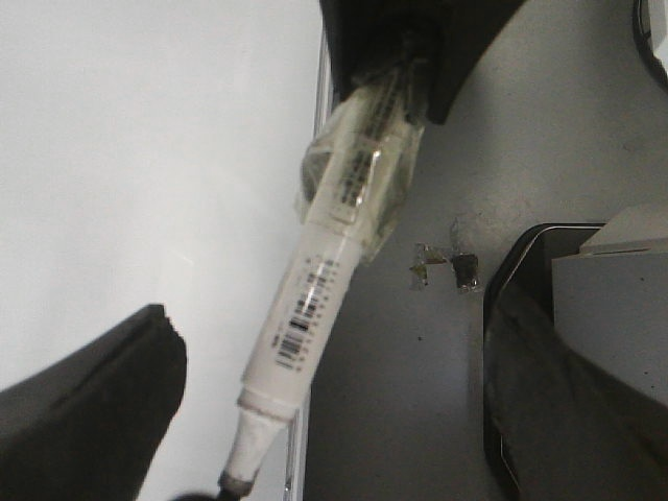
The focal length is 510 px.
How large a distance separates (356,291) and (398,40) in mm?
975

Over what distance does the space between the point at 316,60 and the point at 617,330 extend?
51.7 centimetres

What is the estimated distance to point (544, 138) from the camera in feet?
3.597

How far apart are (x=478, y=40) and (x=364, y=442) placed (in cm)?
100.6

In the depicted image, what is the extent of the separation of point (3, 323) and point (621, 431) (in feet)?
0.913

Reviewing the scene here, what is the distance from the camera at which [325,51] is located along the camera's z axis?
436 millimetres

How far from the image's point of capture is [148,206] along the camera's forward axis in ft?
1.011

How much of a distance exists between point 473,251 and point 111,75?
2.889 ft

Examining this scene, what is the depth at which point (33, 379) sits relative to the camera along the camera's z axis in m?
0.076

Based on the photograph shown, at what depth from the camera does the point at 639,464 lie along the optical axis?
6.3 cm

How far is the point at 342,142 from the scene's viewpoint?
4.64 inches

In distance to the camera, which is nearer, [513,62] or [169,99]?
[169,99]

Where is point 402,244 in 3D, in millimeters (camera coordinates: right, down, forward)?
(143, 37, 1087)

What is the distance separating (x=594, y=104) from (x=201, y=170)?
102.0 centimetres

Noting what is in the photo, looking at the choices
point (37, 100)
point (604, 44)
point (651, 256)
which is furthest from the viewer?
point (604, 44)

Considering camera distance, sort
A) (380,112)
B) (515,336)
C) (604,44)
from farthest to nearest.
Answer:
(604,44) > (380,112) > (515,336)

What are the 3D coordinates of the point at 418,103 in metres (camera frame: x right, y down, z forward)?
(0.020, -0.029, 0.121)

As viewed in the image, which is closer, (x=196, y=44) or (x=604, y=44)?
(x=196, y=44)

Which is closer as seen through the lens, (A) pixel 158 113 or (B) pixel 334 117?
(B) pixel 334 117

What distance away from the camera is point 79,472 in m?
0.072

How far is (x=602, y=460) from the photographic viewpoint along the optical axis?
0.069m

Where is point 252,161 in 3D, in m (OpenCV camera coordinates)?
(-0.060, -0.048, 0.369)

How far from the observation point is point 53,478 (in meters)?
0.066
